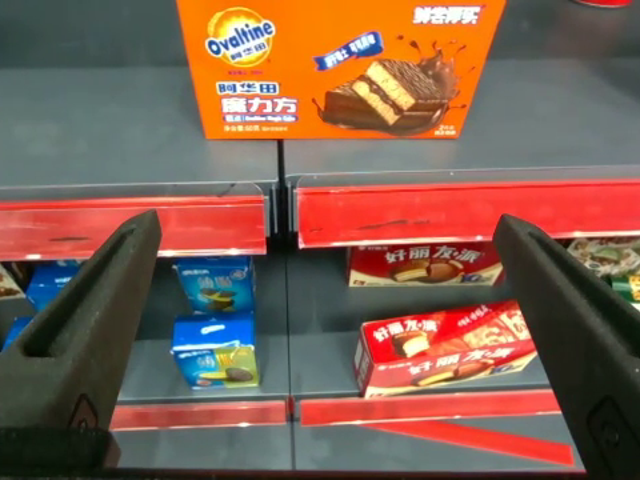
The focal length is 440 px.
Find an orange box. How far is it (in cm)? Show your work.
Pixel: (318, 68)
Opposite edges: (191, 69), (482, 69)
Size in pixels = 482 − 191 = 291 px
True size ≈ 17.6 cm
Distance from the camera = focal length × true size ÷ size in pixels = 440 × 17.6 ÷ 291 = 26.6 cm
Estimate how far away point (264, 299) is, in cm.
68.3
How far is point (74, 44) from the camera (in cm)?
36.6
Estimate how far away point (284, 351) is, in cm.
63.6
